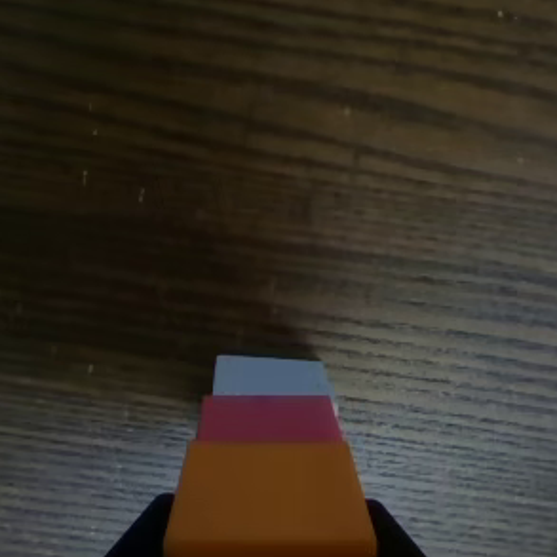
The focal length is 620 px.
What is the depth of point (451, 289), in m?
0.147
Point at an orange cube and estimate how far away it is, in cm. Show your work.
Pixel: (270, 535)
Endpoints: (164, 545), (375, 545)
Size in pixels = 375 - 164 = 211 px
Real size: about 2.6 cm
Depth = focal length * real size / size in pixels = 620 * 2.6 / 211 = 7.6 cm
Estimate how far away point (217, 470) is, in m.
0.090
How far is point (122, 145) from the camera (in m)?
0.137
